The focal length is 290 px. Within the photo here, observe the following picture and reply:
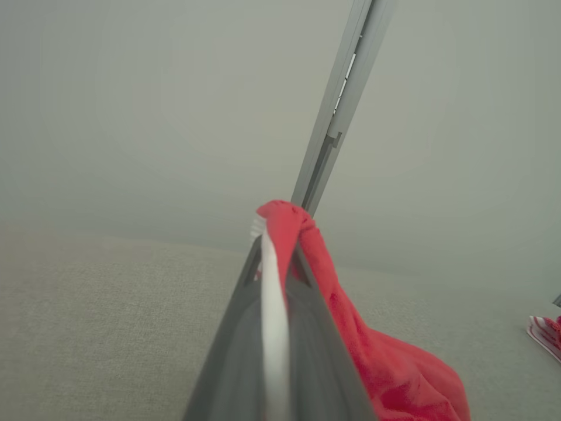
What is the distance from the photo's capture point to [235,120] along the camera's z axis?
57.8 centimetres

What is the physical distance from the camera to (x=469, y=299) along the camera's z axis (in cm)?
43.3

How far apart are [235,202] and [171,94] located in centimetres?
25.3

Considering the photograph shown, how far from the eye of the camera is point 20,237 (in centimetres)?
31.1

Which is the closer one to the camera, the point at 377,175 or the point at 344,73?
the point at 344,73

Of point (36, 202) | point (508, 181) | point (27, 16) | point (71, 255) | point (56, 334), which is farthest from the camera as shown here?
point (508, 181)

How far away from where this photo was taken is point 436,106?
1.972 feet

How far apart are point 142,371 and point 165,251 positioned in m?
0.162

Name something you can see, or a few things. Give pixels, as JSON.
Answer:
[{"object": "white band", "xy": [274, 327]}]

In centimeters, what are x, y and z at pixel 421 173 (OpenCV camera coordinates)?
(32.9, -8.6, 67.5)

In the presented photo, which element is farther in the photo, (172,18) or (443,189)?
(443,189)

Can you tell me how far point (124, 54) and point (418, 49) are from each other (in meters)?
0.536

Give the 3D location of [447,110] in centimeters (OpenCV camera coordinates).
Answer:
(35.3, -21.0, 60.7)

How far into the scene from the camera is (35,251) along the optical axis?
297 millimetres

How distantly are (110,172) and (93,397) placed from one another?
52.2 centimetres

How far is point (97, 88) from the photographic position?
0.527 m

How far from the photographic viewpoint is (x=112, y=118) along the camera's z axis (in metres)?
0.555

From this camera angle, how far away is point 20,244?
0.987 ft
